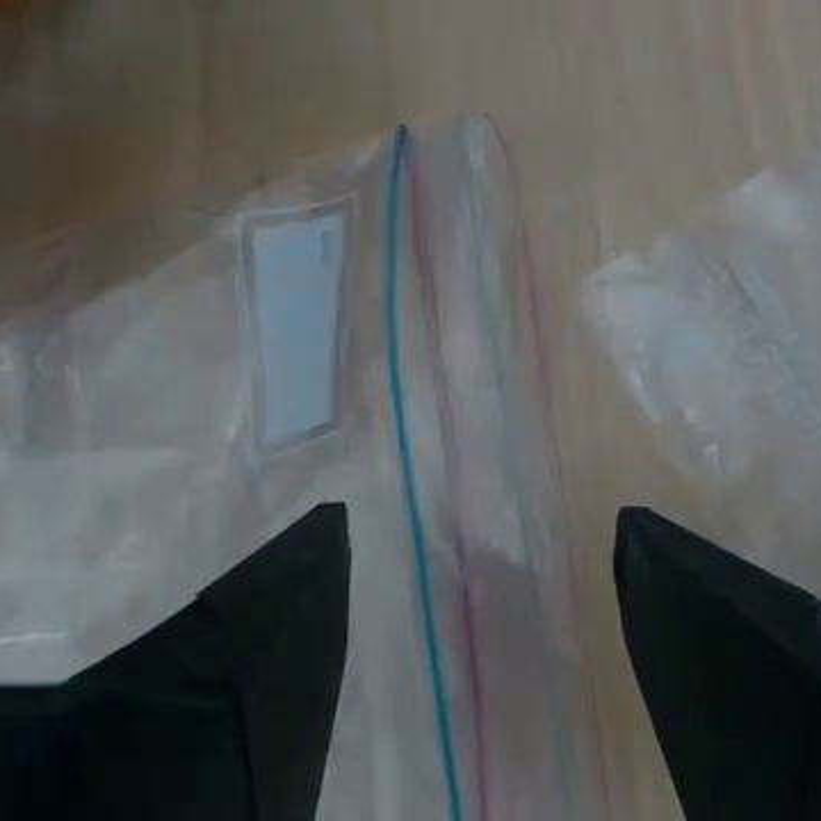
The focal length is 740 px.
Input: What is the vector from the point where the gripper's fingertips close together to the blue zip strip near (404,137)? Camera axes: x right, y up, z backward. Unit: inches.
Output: [-0.4, 3.0, -1.9]
